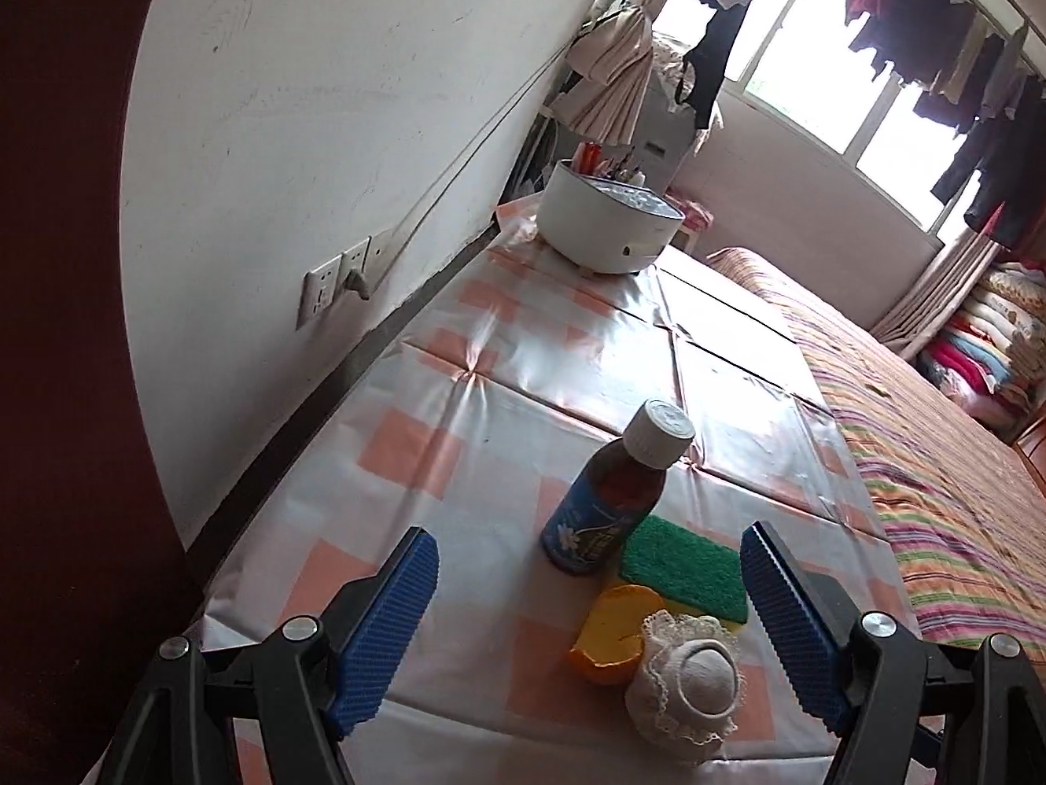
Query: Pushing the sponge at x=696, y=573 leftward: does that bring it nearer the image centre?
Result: Yes
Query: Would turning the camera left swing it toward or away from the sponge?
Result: Away from
